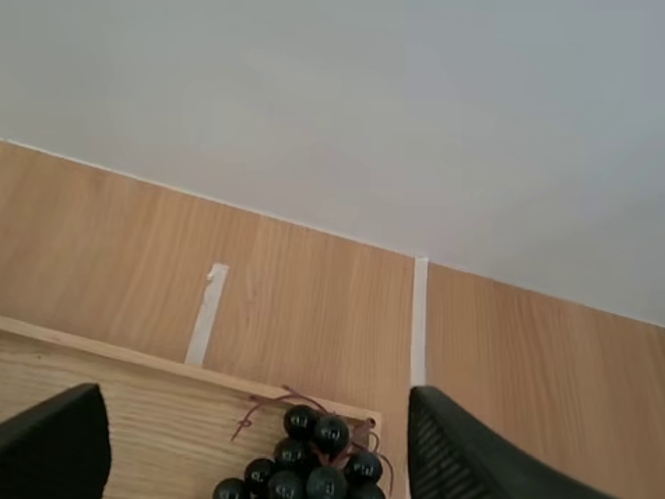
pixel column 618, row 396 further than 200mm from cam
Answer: Yep.
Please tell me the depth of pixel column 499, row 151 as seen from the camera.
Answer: 364mm.
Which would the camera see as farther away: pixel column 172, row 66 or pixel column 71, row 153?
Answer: Pixel column 71, row 153.
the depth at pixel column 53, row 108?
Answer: 381mm.
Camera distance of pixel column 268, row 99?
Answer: 352mm.
